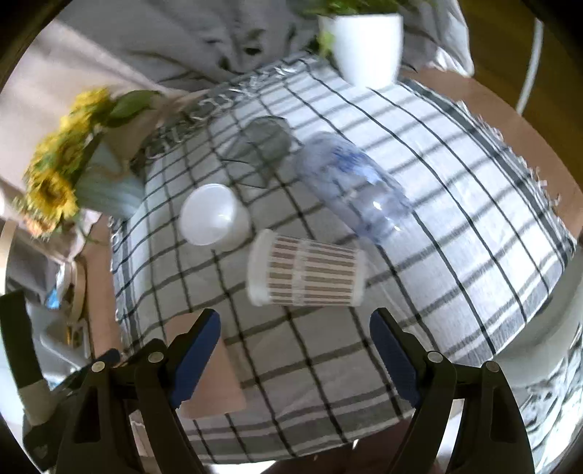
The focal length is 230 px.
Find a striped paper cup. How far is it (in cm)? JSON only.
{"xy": [288, 270], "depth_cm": 17.3}
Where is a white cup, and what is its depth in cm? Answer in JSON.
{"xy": [213, 221], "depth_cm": 21.4}
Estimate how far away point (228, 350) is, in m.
0.225
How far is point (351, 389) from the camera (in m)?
0.179
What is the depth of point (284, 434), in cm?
17.6
